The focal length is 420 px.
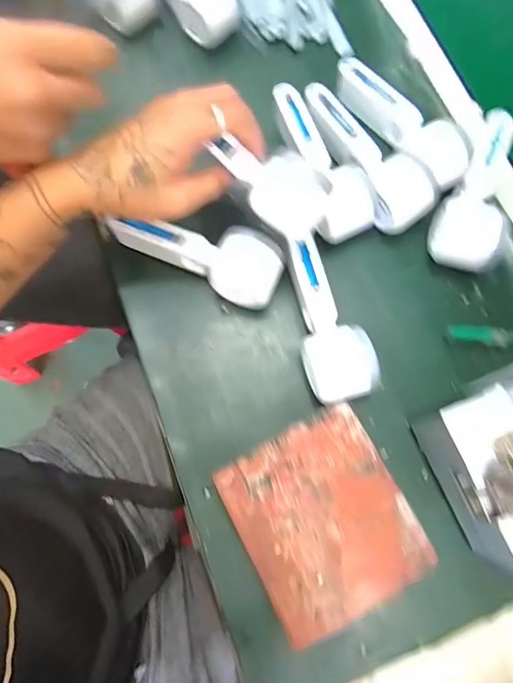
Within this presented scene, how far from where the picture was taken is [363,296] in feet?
1.522

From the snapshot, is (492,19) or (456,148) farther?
(492,19)

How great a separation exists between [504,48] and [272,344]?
215.1 centimetres

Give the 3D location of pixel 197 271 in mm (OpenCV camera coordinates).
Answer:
(-57, -68, 413)

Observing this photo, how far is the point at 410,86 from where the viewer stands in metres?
0.478

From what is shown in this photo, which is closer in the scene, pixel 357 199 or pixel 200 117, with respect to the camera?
pixel 200 117

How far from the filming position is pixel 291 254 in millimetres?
382

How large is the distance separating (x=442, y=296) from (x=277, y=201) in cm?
19.9

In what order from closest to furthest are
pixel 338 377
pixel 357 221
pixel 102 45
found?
pixel 102 45 < pixel 338 377 < pixel 357 221

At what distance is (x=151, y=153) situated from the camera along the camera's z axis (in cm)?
30.7

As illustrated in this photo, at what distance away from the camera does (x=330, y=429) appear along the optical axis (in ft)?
1.153

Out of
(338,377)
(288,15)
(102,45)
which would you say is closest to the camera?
(102,45)

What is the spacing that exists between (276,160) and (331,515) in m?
0.302

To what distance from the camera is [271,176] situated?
0.372 meters

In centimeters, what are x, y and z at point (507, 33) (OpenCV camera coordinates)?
(106.0, -129.8, 174.1)

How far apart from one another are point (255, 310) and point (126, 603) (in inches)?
12.51

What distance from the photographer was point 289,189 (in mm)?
381

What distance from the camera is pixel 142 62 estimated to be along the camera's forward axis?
0.522 metres

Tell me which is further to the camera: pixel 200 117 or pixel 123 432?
pixel 123 432

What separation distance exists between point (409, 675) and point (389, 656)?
8.3 centimetres

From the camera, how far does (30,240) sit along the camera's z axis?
12.99 inches

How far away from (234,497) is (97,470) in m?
0.248

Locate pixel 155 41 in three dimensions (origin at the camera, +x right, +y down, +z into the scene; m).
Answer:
(-0.122, -0.363, 0.507)
